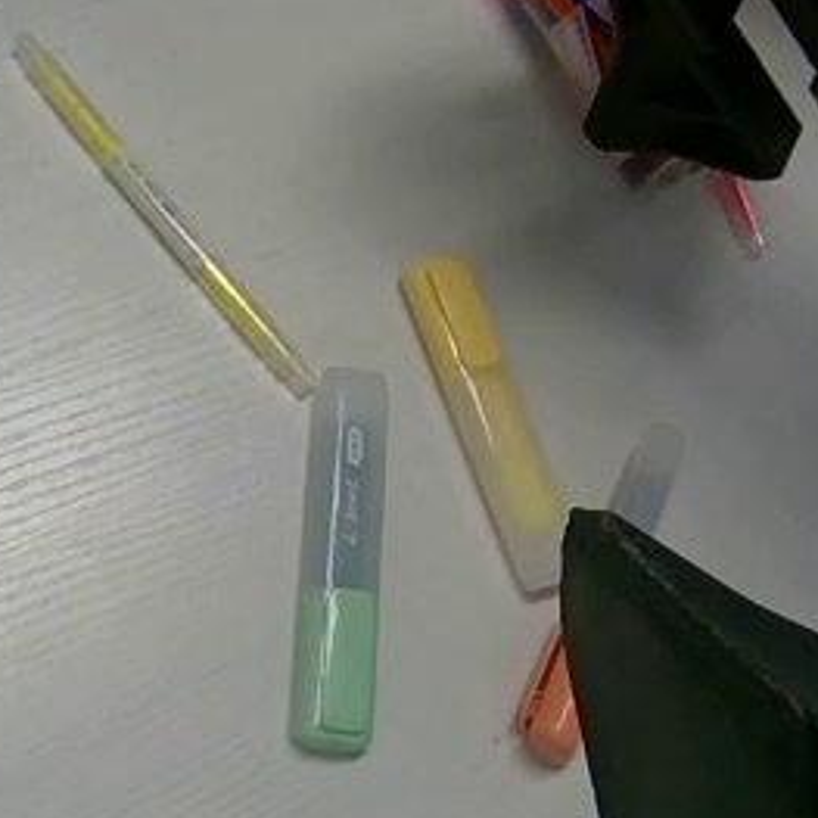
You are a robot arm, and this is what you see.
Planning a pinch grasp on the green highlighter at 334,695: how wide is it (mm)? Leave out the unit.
24
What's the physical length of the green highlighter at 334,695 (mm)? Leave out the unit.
119
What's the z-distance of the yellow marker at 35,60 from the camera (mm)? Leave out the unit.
410
